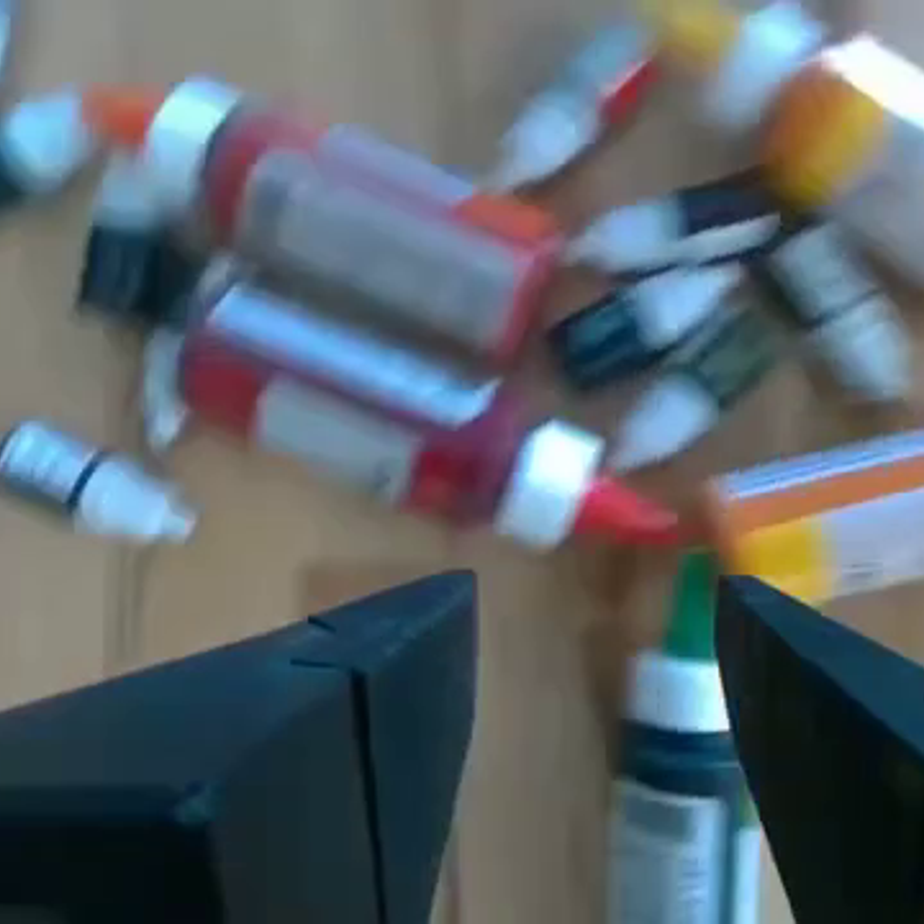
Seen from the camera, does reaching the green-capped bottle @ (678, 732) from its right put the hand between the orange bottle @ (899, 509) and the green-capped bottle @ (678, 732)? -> yes
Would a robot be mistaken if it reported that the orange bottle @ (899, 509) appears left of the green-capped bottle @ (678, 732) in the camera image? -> yes
